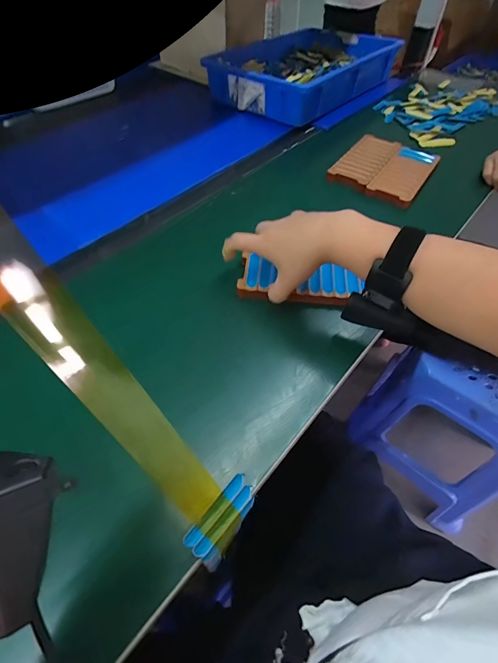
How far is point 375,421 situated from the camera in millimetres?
826

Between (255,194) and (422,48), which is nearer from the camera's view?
(255,194)

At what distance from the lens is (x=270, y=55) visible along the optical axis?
0.817 meters

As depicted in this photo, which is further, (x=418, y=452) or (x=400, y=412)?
(x=418, y=452)

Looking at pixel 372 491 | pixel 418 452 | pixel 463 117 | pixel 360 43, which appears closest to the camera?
pixel 372 491

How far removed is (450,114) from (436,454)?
1.002 metres

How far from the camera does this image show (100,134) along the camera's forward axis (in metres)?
0.671

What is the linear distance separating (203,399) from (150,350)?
0.092 metres

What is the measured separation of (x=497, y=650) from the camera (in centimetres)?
15.1

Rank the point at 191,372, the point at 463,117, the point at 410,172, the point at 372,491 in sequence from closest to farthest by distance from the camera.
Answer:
the point at 191,372, the point at 372,491, the point at 410,172, the point at 463,117

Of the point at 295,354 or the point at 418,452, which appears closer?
the point at 295,354

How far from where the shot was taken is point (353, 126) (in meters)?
0.674

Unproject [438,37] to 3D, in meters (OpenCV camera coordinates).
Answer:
(0.484, -0.751, 0.848)

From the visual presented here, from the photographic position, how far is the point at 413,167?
56.4 centimetres

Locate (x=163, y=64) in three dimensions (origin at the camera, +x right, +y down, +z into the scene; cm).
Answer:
(-22.3, -69.6, 86.4)

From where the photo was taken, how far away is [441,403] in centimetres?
67.0

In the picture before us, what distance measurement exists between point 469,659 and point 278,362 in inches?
12.00

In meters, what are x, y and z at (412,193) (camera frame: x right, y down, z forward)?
(0.259, -0.219, 0.527)

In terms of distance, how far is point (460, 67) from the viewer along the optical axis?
6.506 ft

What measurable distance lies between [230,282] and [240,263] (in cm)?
3.0

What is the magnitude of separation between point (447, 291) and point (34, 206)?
1.963 feet

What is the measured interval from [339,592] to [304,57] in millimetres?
1083

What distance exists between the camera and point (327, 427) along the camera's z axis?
22.94 inches
